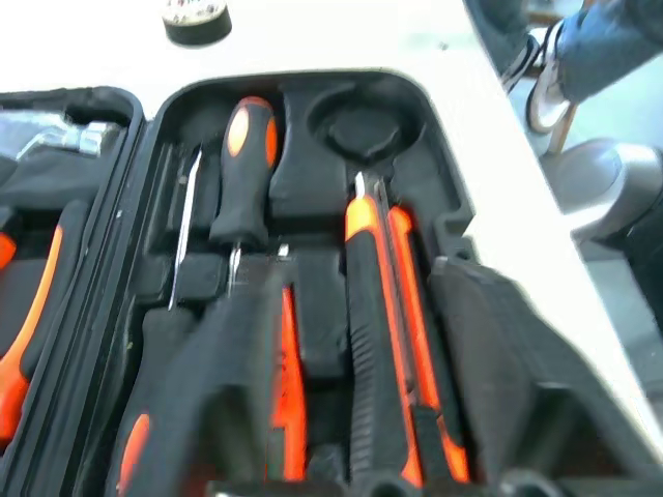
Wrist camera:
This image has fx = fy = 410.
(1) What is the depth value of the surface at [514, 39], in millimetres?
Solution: Close to 890 mm.
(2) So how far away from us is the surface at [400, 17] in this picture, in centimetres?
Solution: Looks like 28.6 cm.
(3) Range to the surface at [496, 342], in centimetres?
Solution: 7.1 cm from the camera.
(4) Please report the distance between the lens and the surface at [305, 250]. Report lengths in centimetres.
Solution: 16.9 cm from the camera.
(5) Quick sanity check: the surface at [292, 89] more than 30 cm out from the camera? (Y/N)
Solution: N
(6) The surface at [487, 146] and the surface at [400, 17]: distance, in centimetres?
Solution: Estimated: 13.5 cm.
